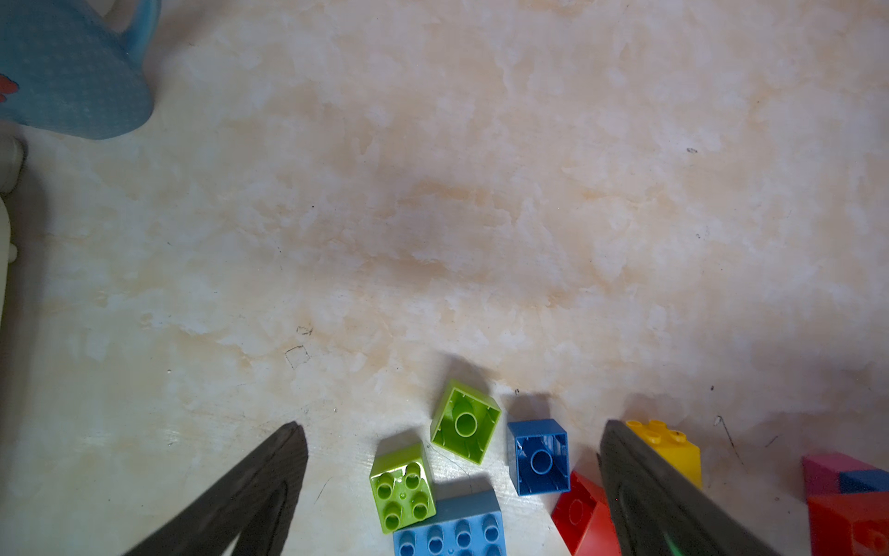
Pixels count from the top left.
### To get the yellow brick at (668, 443) sliding away from the blue brick at (464, 531), which side of it do I hit, left or right, camera view? Return JSON.
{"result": "left"}

### Turn the image a quarter turn anticlockwise: which of the yellow brick at (668, 443) or the blue brick at (464, 531) is then nearer the left-hand edge? Return JSON.
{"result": "the yellow brick"}

### Suppose two grippers wait at opposite side edges of the image. Which one, right or left, has the shorter reach to the yellow brick at (668, 443)? Return JSON.
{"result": "right"}

